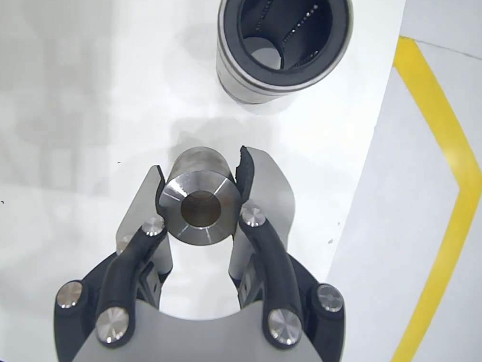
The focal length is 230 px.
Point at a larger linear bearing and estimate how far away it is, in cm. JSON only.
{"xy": [284, 44], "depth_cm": 13.3}
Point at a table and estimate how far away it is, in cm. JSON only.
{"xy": [53, 67], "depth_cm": 15.7}
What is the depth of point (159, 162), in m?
0.167
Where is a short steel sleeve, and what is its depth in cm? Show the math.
Location: (198, 208)
Opposite edges: (163, 212), (234, 182)
Size in the image = sqrt((234 - 163)^2 + (212 - 182)^2) = 77 px
Physical size: about 3.3 cm
Depth = focal length * physical size / size in the image = 230 * 3.3 / 77 = 9.9 cm
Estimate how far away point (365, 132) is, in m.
0.153
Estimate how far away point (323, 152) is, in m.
0.158
